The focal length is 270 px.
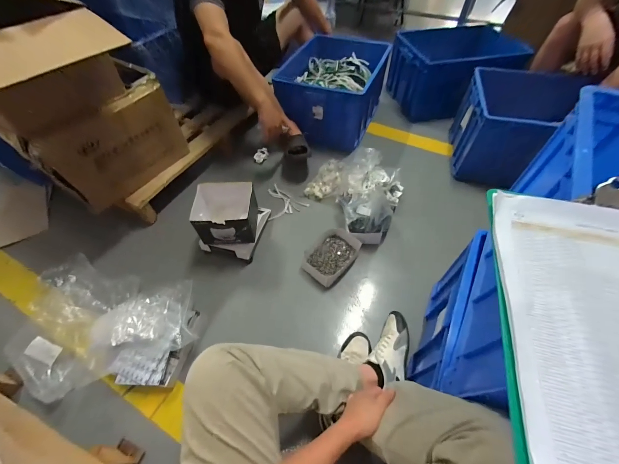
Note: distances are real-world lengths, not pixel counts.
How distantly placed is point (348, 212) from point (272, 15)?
1136mm

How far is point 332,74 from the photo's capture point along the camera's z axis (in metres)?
1.324

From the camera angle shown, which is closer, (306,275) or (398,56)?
(306,275)

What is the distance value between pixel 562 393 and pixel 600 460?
0.039 meters

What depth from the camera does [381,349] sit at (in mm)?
684

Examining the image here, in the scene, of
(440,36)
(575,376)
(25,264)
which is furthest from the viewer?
(440,36)

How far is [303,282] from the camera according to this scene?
2.910 ft

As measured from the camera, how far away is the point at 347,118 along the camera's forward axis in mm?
1151

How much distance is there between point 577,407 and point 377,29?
8.861ft

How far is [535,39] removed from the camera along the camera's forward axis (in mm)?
1281

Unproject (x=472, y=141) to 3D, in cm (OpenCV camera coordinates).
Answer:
(63.1, -35.3, 103.4)

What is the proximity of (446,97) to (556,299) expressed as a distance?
4.391ft

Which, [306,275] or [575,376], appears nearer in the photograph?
[575,376]

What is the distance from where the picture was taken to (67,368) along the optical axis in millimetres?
714

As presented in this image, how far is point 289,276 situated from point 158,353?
0.422 metres

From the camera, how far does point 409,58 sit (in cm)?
128.1

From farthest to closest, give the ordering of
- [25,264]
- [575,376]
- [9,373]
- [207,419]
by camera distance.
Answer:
[25,264] > [9,373] > [207,419] > [575,376]

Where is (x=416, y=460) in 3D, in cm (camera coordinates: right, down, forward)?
(15.3, 32.9, 38.4)

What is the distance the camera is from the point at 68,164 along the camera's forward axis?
78.1 centimetres

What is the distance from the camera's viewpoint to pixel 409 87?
136.3 cm

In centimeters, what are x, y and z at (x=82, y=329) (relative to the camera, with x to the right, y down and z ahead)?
(-67.8, 29.0, 79.7)

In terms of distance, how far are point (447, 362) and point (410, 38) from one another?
1.429 meters
